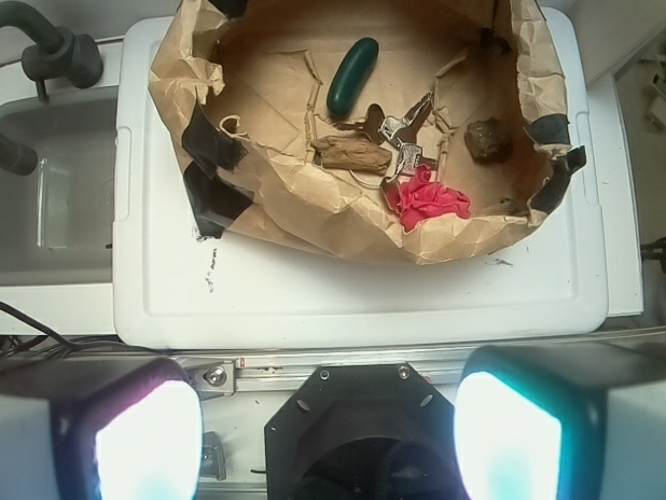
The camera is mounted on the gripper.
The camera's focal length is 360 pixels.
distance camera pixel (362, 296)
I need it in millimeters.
Around 288 millimeters
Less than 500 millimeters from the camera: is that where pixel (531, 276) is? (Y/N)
Y
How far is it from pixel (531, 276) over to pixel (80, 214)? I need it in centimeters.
Around 40.5 centimeters
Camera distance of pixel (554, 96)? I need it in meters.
Around 0.205 meters
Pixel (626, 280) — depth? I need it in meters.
Around 0.301 meters
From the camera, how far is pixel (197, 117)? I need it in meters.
Around 0.195 meters
